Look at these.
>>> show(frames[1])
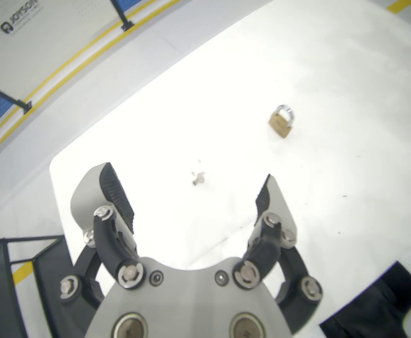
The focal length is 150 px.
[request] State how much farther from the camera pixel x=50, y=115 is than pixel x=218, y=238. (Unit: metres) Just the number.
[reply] 1.17
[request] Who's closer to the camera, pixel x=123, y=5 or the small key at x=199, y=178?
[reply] small key at x=199, y=178
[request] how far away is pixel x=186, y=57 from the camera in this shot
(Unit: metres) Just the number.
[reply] 0.40
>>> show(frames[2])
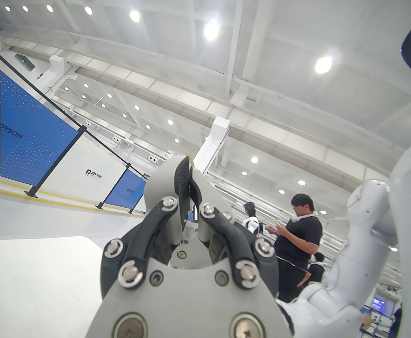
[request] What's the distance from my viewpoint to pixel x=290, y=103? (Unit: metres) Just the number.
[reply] 6.81
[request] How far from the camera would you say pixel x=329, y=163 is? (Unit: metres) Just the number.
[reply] 6.38
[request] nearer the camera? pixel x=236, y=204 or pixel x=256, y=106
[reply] pixel x=256, y=106
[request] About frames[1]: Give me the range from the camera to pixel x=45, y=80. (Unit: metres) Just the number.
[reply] 1.51
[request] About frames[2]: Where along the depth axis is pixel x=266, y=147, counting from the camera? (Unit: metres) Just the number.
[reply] 7.83
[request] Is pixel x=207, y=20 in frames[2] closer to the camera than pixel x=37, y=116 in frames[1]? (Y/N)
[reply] N
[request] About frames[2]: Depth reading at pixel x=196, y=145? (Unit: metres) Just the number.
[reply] 9.95
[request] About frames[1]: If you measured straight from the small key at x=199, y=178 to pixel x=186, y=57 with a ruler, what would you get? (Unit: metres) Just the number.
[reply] 0.33
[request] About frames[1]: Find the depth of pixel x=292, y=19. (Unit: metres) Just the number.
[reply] 0.36
